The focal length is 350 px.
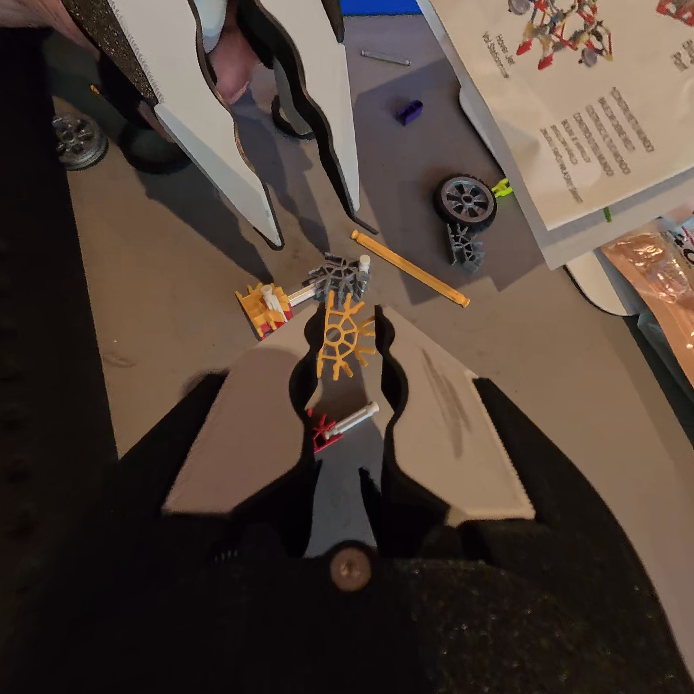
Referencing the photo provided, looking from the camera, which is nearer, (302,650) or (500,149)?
(302,650)

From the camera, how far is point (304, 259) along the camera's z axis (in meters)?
0.22

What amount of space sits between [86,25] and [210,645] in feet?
0.57

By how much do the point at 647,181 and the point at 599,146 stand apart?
0.02 meters

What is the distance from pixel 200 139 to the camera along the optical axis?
13.2 centimetres

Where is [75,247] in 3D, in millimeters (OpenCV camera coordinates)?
(-152, -56, 200)

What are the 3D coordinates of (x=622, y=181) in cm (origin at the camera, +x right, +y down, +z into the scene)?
(8.7, -5.2, 10.9)

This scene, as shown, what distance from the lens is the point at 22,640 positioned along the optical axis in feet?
0.42

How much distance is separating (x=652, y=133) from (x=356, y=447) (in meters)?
0.17

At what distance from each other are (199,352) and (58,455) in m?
0.07

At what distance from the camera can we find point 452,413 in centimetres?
8.4

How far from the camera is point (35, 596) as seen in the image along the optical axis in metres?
0.14

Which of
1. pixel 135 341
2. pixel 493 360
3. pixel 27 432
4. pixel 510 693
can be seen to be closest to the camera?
pixel 510 693

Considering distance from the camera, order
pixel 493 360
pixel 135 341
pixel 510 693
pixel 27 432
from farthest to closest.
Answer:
pixel 493 360, pixel 135 341, pixel 27 432, pixel 510 693

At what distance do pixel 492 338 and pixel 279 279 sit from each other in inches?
5.40

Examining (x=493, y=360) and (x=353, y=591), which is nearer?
(x=353, y=591)

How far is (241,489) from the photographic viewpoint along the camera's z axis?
0.219 feet

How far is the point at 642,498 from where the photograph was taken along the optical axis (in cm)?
19.7

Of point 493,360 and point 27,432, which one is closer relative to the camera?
point 27,432

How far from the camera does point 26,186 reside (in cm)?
19.2

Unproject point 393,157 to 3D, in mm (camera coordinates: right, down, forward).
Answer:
(34, -138, 255)

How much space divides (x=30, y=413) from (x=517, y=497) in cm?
19.2

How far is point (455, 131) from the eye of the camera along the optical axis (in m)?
0.27
